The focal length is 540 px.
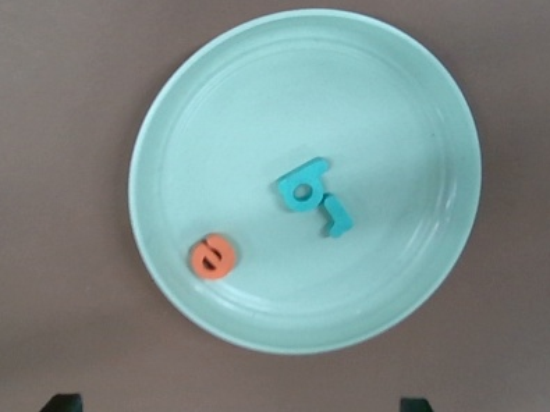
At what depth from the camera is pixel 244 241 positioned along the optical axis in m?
0.325

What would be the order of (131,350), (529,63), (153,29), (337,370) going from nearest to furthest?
1. (153,29)
2. (529,63)
3. (131,350)
4. (337,370)

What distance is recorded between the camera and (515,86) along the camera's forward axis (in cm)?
32.2

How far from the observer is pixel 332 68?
0.984ft

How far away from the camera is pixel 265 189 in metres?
0.318

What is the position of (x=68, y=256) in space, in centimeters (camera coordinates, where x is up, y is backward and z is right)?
(-3.0, -31.8, -12.2)

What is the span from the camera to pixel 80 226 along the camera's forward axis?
31.4 cm

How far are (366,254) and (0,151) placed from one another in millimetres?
221

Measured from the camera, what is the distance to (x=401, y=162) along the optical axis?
0.323 metres

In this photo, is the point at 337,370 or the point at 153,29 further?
the point at 337,370

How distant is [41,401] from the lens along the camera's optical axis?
0.345m

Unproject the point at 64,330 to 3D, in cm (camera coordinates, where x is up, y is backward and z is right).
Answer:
(-7.7, -33.2, -13.0)

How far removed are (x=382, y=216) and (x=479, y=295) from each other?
0.096 meters

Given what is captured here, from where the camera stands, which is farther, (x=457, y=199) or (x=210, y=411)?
(x=210, y=411)

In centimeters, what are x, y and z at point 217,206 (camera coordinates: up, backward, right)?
(0.0, -31.6, -3.3)

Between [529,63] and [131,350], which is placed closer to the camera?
[529,63]

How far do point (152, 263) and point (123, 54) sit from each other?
114 millimetres

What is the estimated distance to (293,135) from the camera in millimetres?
310

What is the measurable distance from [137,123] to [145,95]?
0.016 metres

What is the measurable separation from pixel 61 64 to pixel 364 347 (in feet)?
0.837

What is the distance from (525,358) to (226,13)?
1.025 feet

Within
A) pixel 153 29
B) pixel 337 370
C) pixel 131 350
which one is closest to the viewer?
pixel 153 29

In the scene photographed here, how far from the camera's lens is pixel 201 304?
0.320 meters
